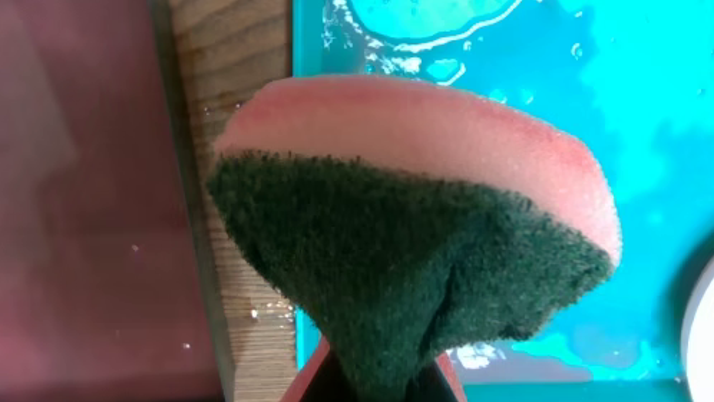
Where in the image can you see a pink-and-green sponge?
[405, 216]

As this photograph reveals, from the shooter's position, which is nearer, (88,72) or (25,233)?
(88,72)

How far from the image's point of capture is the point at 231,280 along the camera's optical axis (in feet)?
0.922

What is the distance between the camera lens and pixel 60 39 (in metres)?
0.227

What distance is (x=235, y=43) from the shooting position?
0.230 m

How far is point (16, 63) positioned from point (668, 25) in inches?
12.85

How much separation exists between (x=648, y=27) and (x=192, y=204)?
0.838 feet

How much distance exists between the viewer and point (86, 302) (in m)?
0.282

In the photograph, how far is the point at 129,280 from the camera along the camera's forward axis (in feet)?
0.909

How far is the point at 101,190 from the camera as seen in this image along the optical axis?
256 mm

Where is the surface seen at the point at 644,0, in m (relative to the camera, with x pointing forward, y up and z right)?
(0.222, 0.100, 0.144)

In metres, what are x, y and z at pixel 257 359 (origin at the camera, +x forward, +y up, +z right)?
(0.303, -0.101, -0.063)

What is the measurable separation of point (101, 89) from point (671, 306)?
14.12 inches

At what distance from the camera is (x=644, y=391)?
31.4 centimetres

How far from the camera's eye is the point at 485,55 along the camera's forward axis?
232mm

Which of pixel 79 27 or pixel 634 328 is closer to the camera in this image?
pixel 79 27

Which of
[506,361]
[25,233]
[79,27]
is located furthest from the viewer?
[506,361]

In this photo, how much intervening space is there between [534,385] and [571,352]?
35mm
